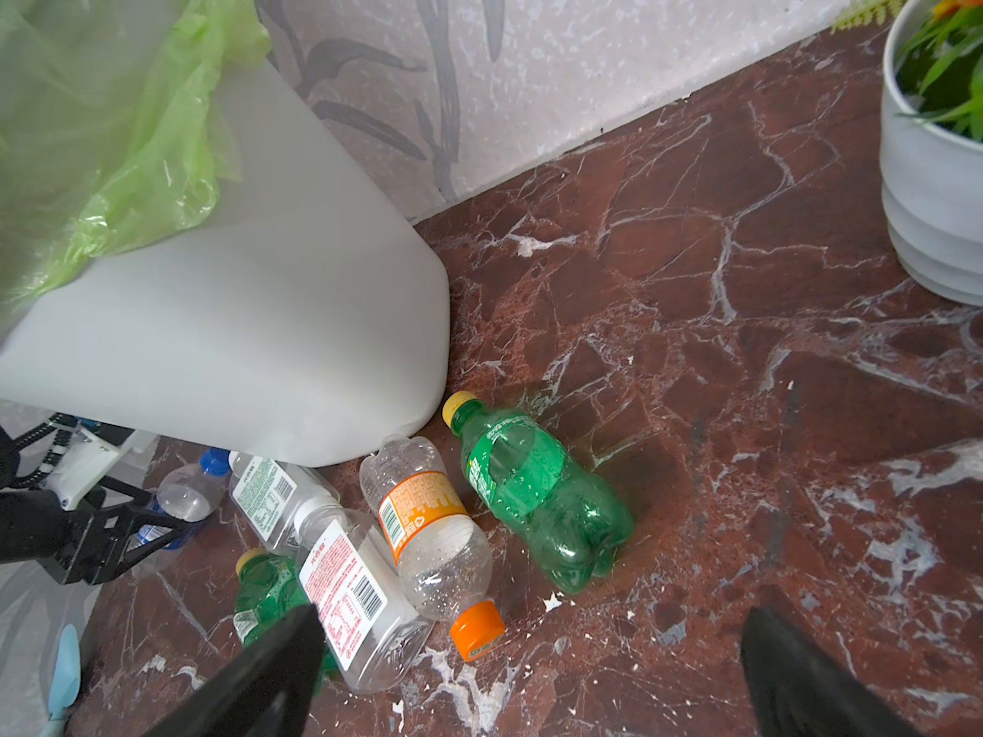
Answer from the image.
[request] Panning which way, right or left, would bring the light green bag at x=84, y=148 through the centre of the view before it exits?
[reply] left
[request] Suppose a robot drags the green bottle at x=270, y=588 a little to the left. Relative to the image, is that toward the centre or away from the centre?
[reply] away from the centre
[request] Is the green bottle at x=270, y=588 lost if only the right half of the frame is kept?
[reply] yes
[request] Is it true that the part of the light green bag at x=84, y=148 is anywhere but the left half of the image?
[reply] no
